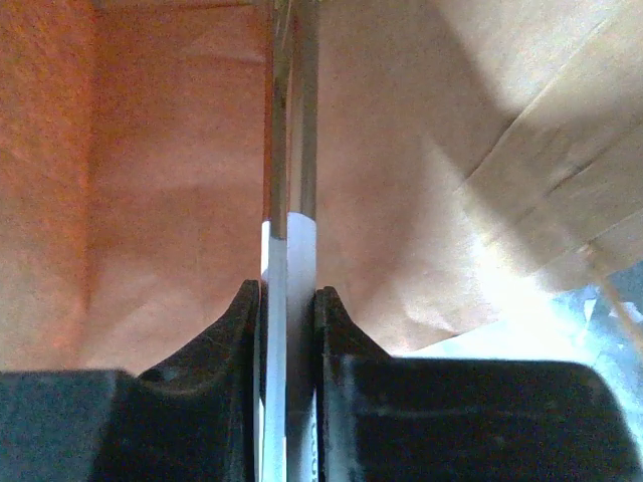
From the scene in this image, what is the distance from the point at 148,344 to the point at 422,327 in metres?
0.129

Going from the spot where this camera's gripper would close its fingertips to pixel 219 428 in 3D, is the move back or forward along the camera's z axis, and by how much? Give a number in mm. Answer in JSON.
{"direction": "back", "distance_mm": 92}

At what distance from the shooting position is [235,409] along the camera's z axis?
6.8 cm

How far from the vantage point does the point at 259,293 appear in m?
0.133

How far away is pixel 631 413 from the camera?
12.6 cm

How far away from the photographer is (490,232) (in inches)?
6.39

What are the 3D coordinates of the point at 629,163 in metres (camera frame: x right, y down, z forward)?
(0.078, -0.020, 0.111)

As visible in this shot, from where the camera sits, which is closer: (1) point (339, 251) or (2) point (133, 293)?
(1) point (339, 251)

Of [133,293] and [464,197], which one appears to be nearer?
[464,197]

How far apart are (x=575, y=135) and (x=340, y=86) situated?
0.091m

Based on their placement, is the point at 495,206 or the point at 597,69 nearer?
the point at 597,69

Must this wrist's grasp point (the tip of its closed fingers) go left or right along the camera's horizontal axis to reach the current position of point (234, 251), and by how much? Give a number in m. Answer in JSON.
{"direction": "left", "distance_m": 0.034}

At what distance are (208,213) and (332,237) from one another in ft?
0.211

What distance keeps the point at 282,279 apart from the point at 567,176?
89mm

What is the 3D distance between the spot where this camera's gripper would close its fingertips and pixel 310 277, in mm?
27

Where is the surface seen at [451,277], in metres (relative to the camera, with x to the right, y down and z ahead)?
(0.052, 0.015, 0.177)

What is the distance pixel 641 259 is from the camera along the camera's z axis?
11.3cm

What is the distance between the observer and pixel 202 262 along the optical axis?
0.690ft

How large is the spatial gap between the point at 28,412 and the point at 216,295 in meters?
0.181

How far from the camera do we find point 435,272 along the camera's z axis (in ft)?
0.586

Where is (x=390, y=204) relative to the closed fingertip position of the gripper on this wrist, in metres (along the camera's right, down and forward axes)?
(0.036, -0.033, 0.031)

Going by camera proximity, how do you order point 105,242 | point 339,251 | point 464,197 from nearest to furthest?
point 464,197
point 339,251
point 105,242

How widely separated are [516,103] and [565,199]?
0.111ft

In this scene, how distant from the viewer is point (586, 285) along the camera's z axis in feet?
0.426

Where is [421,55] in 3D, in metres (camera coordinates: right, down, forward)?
(0.037, -0.068, 0.160)

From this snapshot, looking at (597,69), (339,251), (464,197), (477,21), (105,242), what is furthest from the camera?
(105,242)

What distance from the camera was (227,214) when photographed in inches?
8.26
